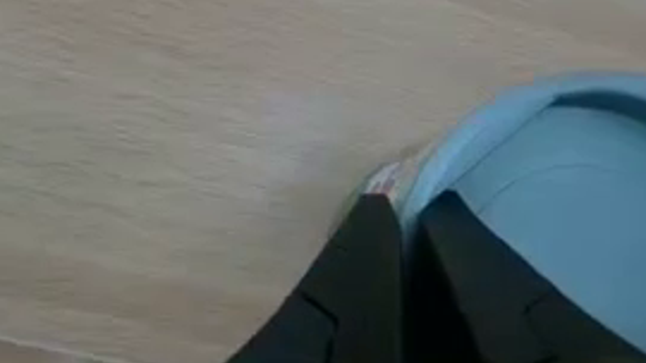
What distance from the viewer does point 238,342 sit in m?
0.15

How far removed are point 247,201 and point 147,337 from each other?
0.03 metres

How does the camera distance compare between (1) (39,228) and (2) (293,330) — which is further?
(1) (39,228)

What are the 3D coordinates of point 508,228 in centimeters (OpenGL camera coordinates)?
(2.6, -0.6, -11.1)

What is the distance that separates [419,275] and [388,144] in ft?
0.25

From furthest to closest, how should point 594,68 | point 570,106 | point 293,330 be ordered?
point 594,68 → point 570,106 → point 293,330

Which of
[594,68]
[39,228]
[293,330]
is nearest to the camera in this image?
[293,330]

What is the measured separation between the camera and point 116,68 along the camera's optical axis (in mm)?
152

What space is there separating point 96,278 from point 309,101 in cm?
5.4

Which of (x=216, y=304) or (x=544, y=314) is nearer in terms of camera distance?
(x=544, y=314)

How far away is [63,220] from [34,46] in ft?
0.11

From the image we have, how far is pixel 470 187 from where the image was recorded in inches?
4.31

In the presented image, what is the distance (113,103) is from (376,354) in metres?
0.10

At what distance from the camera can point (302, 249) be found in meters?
0.16

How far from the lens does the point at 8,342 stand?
145mm

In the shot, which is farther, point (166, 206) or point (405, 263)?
point (166, 206)

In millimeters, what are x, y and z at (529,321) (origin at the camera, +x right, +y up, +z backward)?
(19, -12, -72)

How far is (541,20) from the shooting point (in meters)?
0.17

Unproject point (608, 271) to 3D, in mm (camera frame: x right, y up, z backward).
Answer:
(41, -13, -114)

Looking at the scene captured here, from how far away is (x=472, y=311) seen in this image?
73 mm

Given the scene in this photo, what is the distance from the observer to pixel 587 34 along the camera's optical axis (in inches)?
6.77

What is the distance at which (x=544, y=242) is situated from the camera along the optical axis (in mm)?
112
